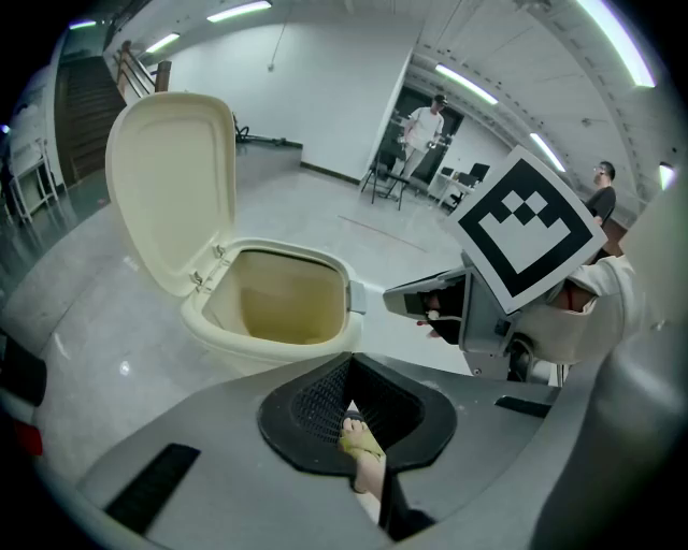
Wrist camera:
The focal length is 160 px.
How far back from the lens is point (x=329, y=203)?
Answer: about 1.49 m
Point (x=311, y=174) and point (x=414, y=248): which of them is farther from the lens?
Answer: point (x=311, y=174)
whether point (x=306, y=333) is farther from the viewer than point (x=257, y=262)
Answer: yep
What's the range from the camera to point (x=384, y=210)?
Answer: about 1.85 m
